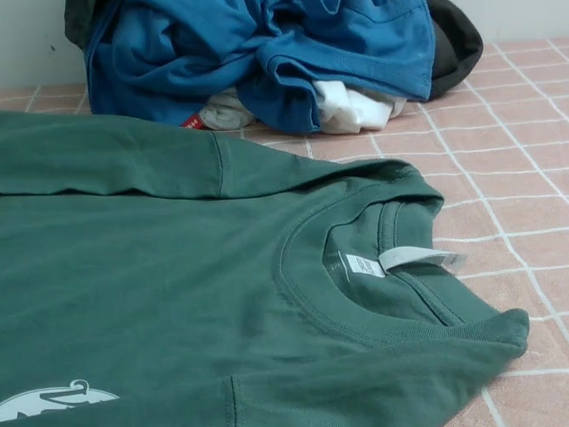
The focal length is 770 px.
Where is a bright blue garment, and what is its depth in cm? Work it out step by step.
Pixel: (263, 33)
Edge pixels: (86, 52), (433, 52)
Size in the image = 433 - 86 = 347 px
True size ≈ 26.1 cm
Distance from the camera = focal length * true size / size in the image = 770 * 26.1 / 347 = 57.9 cm
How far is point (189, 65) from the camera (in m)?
0.57
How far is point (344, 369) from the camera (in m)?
0.33
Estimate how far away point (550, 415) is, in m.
0.31
